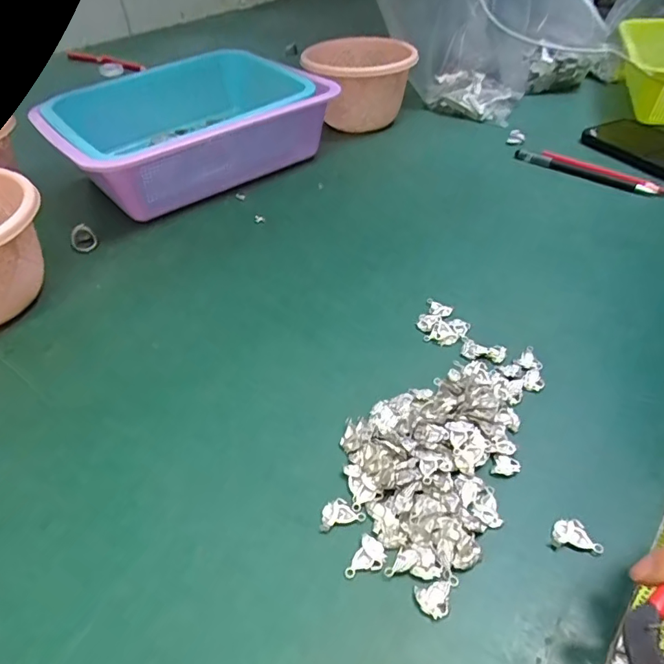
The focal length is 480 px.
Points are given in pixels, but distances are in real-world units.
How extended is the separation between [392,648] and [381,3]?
28.54 inches

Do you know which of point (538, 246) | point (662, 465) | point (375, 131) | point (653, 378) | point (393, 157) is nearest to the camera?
point (662, 465)

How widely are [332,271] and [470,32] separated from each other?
507mm

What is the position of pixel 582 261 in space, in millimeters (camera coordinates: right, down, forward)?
(220, -62, 425)

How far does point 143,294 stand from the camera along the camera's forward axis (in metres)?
0.42

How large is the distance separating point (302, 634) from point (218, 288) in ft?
0.93

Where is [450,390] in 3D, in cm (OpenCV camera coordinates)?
(7.7, 3.8, 31.5)

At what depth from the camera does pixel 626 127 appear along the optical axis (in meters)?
0.62

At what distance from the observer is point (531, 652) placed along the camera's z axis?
21.7cm

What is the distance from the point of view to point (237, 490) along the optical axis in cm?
28.1

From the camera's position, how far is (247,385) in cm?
34.3

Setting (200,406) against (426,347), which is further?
(426,347)

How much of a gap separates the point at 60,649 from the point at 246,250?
33.2 cm

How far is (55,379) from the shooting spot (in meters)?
0.35

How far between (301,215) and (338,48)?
1.038 feet

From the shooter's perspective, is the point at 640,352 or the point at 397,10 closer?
the point at 640,352

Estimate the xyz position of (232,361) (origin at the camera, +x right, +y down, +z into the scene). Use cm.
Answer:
(-7.4, 2.2, 36.2)

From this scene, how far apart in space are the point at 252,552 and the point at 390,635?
79 mm

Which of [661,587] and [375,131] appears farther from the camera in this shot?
[375,131]

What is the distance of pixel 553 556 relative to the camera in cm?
24.5

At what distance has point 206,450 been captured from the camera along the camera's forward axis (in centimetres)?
30.3

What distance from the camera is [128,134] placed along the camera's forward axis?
0.60 m

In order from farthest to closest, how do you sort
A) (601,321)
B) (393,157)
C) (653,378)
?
(393,157) > (601,321) > (653,378)
